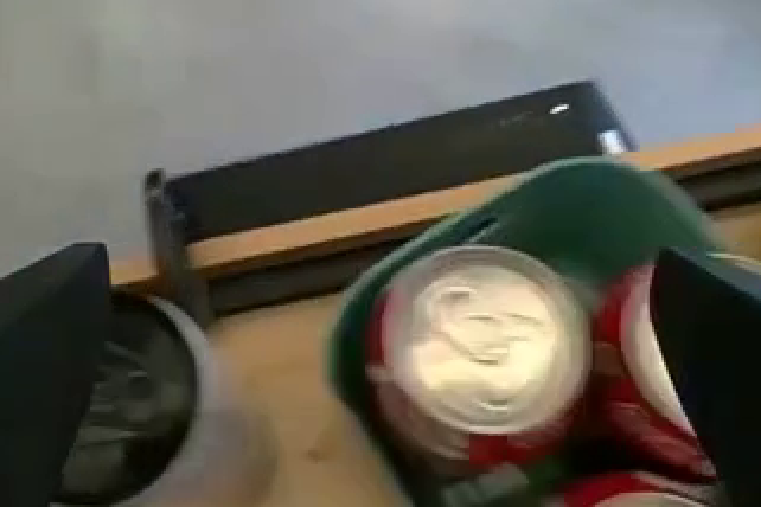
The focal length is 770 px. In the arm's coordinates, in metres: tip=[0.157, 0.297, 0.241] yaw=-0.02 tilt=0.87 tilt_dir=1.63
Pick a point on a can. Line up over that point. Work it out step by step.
Can: at (477, 351)
Spot straight below the gripper: (370, 484)
Error right in the picture ≈ 0.033 m
Error up in the picture ≈ 0.021 m
Picture right, in the arm's axes = (cos(yaw), sin(yaw)) = (cos(-0.02), sin(-0.02)) = (1.000, -0.020)
Picture up, in the arm's axes = (-sin(yaw), cos(yaw)) = (0.020, 1.000)
Move = error right * picture right + error up * picture up = 0.033 * (1.000, -0.020) + 0.021 * (0.020, 1.000) = (0.033, 0.020) m
New position = tip + move = (0.157, 0.297) + (0.033, 0.020) = (0.190, 0.317) m
Distance to move = sqrt(0.033^2 + 0.020^2) = 0.039 m
Lined up before moving (within 0.02 m)? 0.039 >= 0.02, so no
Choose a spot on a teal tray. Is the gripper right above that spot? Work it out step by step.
Teal tray: at (593, 212)
Spot straight below the gripper: (370, 484)
Error right in the picture ≈ 0.090 m
Error up in the picture ≈ 0.089 m
Picture right, in the arm's axes = (cos(yaw), sin(yaw)) = (cos(-0.02), sin(-0.02)) = (1.000, -0.020)
Picture up, in the arm's axes = (-sin(yaw), cos(yaw)) = (0.020, 1.000)
Move = error right * picture right + error up * picture up = 0.090 * (1.000, -0.020) + 0.089 * (0.020, 1.000) = (0.092, 0.087) m
New position = tip + move = (0.157, 0.297) + (0.092, 0.087) = (0.249, 0.384) m
Distance to move = sqrt(0.092^2 + 0.087^2) = 0.127 m
Lined up (within 0.02 m)? 0.127 >= 0.02, so no
